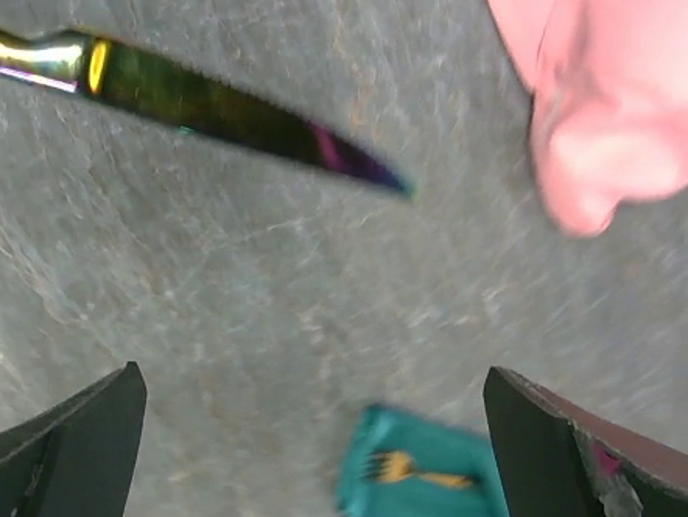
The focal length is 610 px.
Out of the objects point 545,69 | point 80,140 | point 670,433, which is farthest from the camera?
point 670,433

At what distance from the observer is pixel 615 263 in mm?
550

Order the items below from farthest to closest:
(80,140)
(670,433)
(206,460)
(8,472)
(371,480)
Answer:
(670,433) → (371,480) → (206,460) → (80,140) → (8,472)

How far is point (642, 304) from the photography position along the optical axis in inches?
22.46

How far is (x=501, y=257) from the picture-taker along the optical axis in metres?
0.493

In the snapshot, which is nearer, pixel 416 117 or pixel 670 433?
pixel 416 117

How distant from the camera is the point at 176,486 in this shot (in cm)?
38.8

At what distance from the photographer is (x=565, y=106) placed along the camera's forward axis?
0.457m

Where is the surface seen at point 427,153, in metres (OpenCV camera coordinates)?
(0.060, -0.076, 0.453)

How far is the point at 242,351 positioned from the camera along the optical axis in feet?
1.317

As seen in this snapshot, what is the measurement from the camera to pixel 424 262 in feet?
1.510

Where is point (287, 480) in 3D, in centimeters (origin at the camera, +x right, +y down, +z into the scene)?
(-4.1, 15.8, 42.3)

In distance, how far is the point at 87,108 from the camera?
35.0cm

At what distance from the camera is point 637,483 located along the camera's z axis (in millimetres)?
81

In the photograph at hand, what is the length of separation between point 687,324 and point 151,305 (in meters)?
0.511

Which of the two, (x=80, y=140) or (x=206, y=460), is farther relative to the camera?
(x=206, y=460)

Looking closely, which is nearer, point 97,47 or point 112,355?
point 97,47

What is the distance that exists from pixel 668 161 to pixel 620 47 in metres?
0.098

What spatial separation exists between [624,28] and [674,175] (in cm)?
12.2

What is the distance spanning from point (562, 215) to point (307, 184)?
0.220 metres

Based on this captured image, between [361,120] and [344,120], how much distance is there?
0.043ft

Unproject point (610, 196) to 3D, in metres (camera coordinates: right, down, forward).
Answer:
(0.209, -0.048, 0.488)

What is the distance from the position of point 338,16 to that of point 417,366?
0.256m
